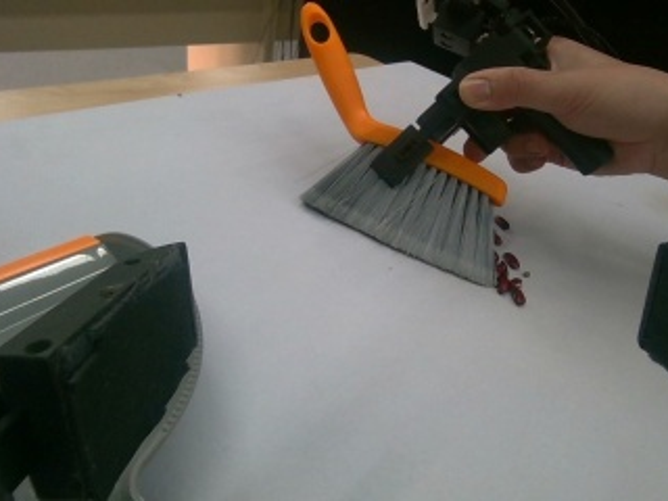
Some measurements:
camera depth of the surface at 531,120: 28.3 centimeters
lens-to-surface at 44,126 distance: 36.0 centimeters
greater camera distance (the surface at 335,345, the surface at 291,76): the surface at 291,76
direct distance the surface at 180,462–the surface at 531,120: 27.0 centimeters
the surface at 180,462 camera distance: 17.7 centimeters
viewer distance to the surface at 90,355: 6.3 centimeters
